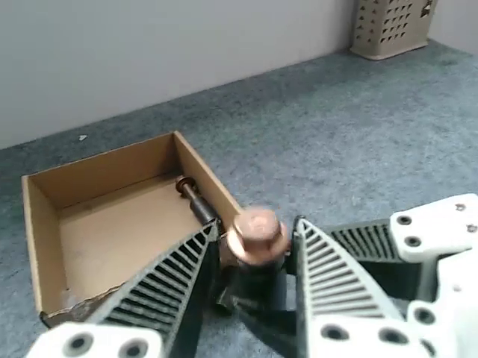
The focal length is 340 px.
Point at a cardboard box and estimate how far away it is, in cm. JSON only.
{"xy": [103, 212], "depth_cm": 33.9}
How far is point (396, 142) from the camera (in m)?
0.415
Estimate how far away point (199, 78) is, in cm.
52.2
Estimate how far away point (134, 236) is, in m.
0.315
